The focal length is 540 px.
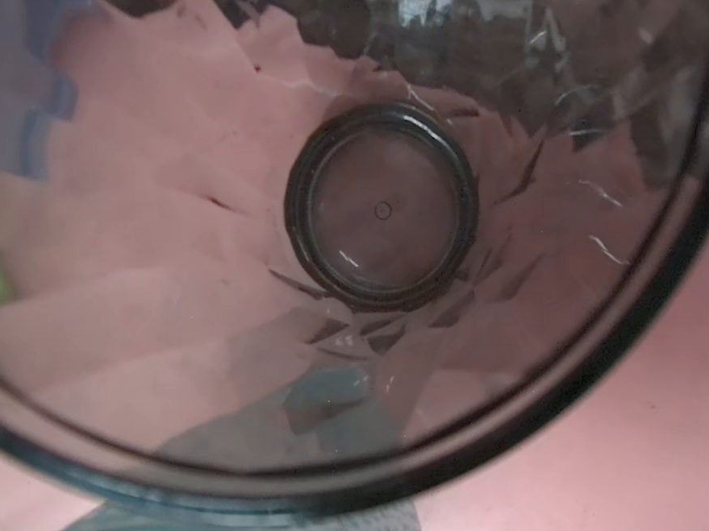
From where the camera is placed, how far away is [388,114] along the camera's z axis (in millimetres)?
182

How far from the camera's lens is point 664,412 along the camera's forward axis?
0.168 metres

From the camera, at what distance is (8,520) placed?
19.7cm

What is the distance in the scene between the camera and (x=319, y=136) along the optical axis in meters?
0.185

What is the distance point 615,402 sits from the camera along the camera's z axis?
170 millimetres

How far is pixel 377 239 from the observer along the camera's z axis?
182 millimetres

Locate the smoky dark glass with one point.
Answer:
[252,193]

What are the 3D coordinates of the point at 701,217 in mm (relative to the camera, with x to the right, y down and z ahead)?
(28, -4, 41)

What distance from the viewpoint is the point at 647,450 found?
168mm

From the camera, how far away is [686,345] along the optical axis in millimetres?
168
